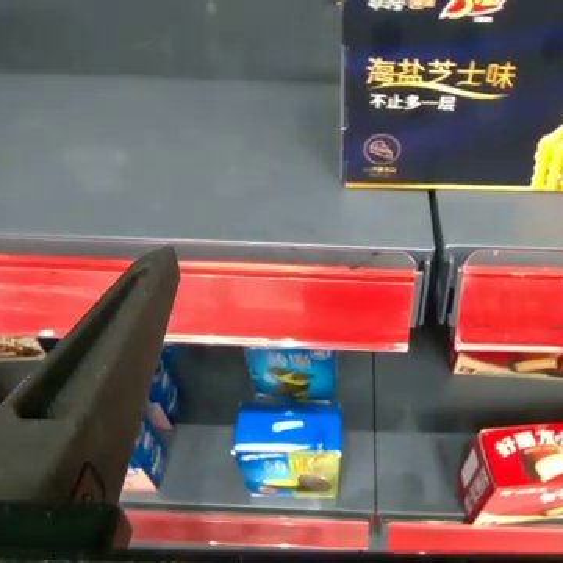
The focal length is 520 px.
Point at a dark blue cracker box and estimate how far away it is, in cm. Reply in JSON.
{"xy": [286, 437], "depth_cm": 45.2}
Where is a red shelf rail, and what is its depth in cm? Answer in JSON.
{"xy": [338, 307], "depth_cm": 23.0}
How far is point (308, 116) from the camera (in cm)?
28.9
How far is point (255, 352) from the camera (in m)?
0.533
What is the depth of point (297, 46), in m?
0.339
